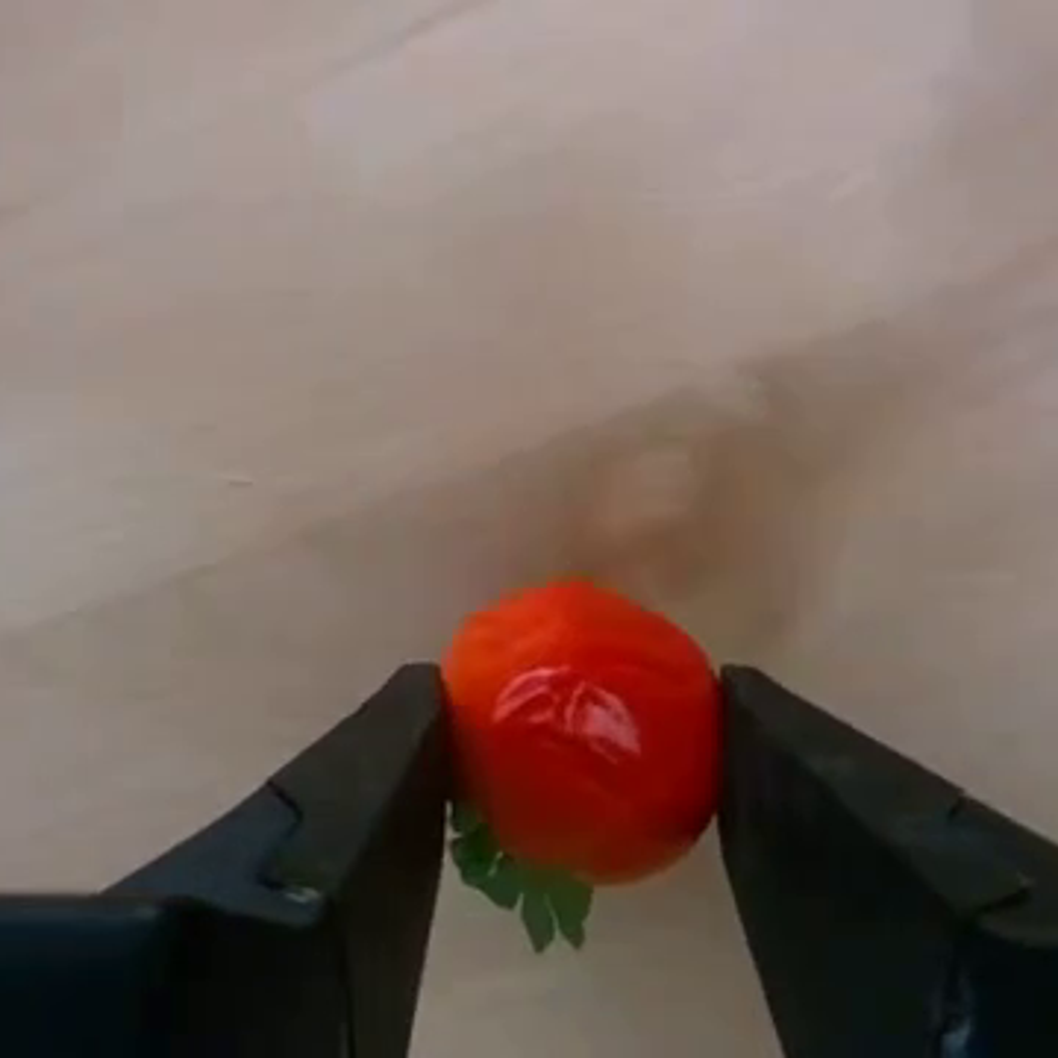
To grasp the small red tomato-like fruit, what opening width is needed? No need to be exact. It's about 27 mm across.
